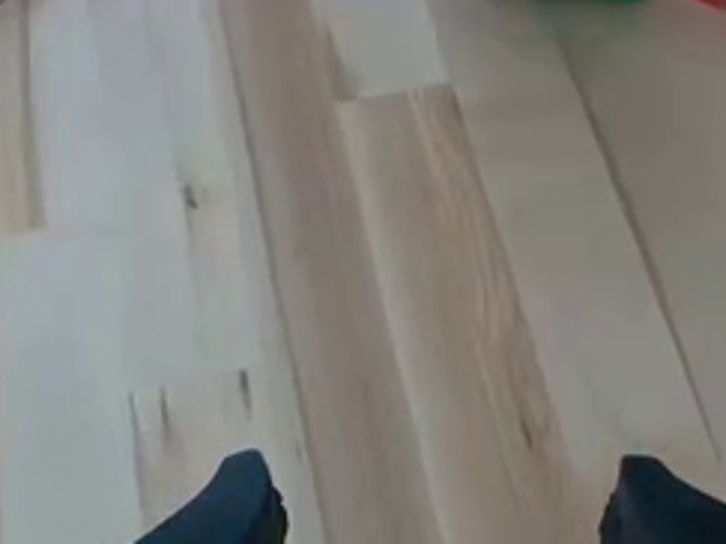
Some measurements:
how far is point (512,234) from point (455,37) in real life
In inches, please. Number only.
3.5
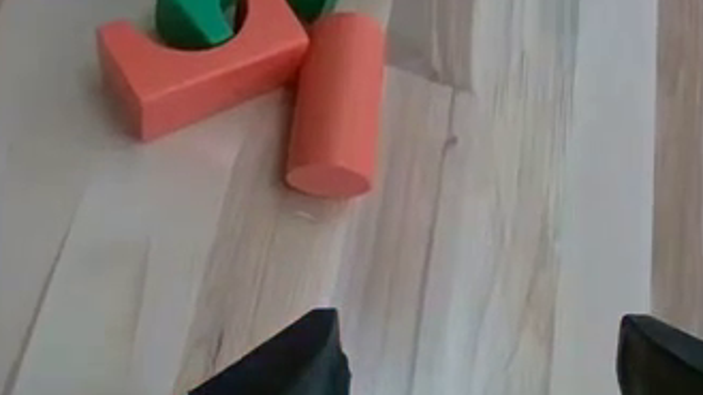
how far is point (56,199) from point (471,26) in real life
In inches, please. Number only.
7.0
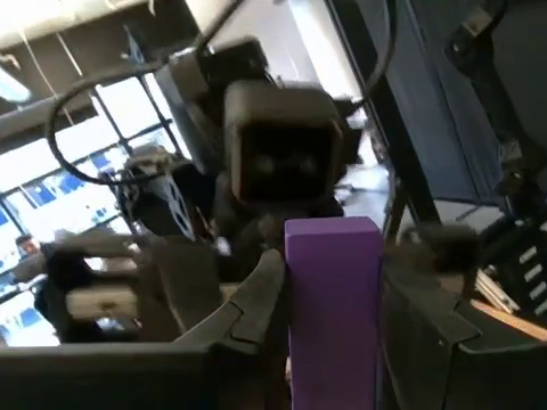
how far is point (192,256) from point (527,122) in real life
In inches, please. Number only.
93.6
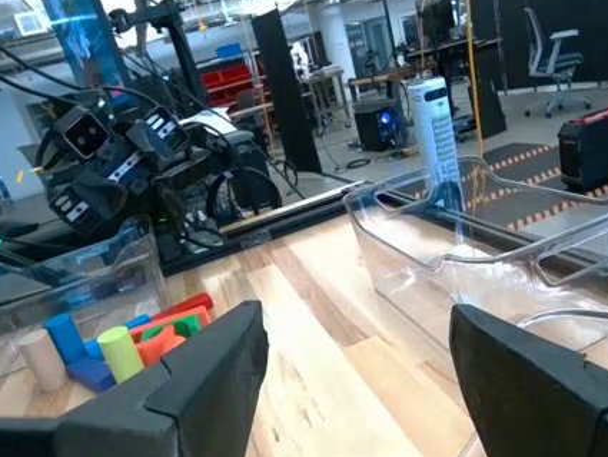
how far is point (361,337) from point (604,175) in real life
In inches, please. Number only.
139.9
